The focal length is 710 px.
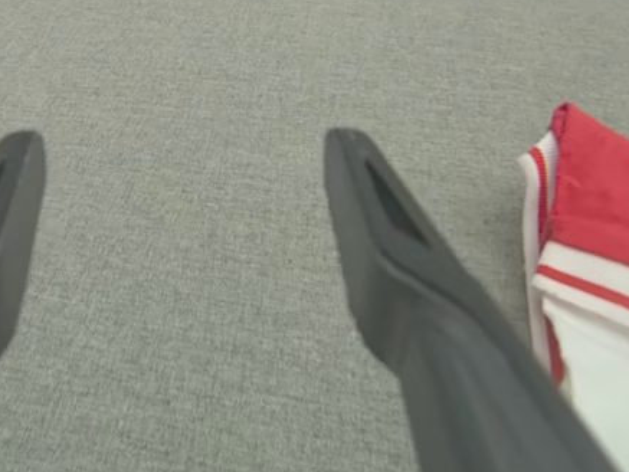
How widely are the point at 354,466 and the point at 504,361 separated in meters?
0.14

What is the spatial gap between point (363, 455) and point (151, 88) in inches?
6.92

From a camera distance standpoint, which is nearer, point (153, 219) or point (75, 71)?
point (153, 219)

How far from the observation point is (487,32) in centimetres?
35.4

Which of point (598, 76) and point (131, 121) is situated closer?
point (131, 121)

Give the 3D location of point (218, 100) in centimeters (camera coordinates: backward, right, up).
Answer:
(-29.8, -4.0, 5.9)

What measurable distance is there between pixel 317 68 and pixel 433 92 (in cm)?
5.1

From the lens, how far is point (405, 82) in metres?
0.32

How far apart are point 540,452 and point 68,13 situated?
0.35m

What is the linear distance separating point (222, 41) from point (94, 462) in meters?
0.21

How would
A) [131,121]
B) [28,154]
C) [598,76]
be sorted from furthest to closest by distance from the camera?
[598,76] → [131,121] → [28,154]

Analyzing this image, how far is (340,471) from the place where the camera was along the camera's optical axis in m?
0.20

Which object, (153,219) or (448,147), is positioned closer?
(153,219)

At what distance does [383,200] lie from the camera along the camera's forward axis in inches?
3.71

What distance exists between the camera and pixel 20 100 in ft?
0.96

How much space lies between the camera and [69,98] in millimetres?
294

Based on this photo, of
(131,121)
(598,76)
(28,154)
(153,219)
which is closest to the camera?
(28,154)

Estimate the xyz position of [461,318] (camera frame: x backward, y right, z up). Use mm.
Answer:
(-78, 14, -8)

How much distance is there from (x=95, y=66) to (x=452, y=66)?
163mm

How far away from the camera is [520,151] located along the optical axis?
0.29 metres

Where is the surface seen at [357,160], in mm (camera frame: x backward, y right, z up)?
(-100, 6, 11)

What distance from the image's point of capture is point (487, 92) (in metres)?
0.32

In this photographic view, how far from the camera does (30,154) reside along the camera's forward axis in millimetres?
91
